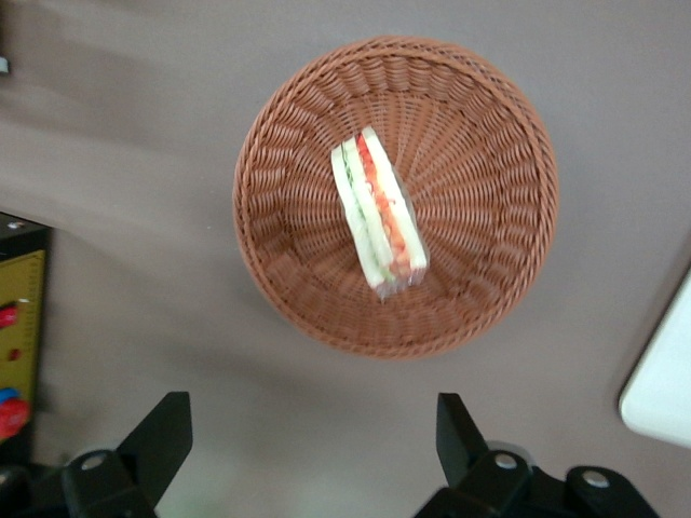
<question>In m, how far is the sandwich from the fingertips along x, y and z, given camera axes x right, y forward, z up? Positive values mean it lies in that axis's positive direction from the fingertips.</question>
<answer>(0.037, 0.177, 0.096)</answer>
